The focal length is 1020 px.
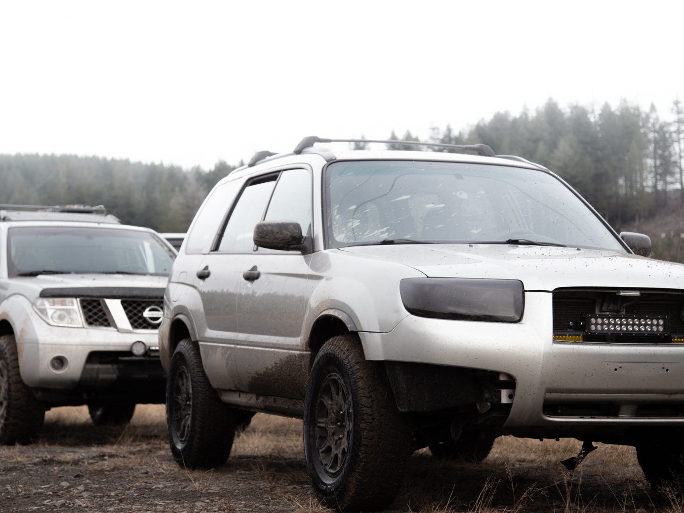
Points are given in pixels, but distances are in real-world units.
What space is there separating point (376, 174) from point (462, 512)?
2.00 m

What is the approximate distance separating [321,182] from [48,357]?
3728mm

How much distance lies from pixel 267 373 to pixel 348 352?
46.4 inches

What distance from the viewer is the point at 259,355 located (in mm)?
5942

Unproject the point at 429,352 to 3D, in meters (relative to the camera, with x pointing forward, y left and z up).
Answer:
(4.36, -0.37, -0.41)

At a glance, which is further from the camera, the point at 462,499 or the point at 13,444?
the point at 13,444

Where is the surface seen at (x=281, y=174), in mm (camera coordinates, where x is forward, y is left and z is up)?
(6398, 382, 515)

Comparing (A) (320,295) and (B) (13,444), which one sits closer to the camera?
(A) (320,295)

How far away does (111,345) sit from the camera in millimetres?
8515

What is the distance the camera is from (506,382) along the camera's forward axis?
437 cm

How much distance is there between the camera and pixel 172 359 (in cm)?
720

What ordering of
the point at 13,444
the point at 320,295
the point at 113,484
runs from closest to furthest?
the point at 320,295 → the point at 113,484 → the point at 13,444

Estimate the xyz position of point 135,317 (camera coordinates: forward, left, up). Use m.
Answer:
(8.76, 1.77, -0.52)

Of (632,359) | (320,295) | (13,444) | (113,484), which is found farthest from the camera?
(13,444)

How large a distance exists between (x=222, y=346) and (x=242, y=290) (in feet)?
1.42

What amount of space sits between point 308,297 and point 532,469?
98.2 inches

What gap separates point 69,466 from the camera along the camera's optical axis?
7.22m

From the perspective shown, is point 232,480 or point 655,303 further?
point 232,480

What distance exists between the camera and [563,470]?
6.82 m

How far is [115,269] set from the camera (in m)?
9.92

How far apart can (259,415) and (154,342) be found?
3.45 metres

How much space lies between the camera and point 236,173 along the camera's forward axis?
718 centimetres

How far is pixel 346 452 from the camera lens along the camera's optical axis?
4811 mm
